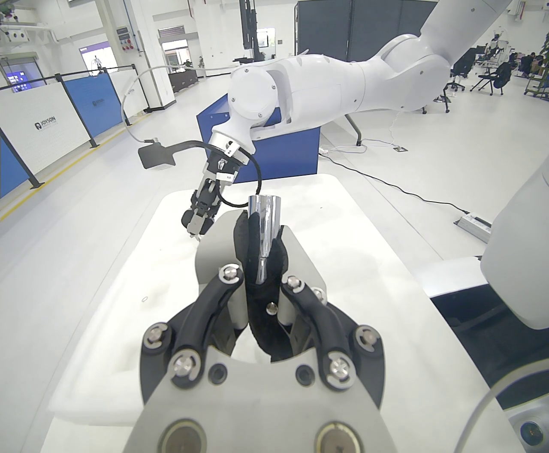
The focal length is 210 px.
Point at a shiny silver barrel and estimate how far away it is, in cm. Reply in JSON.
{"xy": [266, 205], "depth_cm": 12.3}
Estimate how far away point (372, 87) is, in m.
0.31
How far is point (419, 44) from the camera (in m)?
0.28
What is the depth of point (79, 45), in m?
4.04
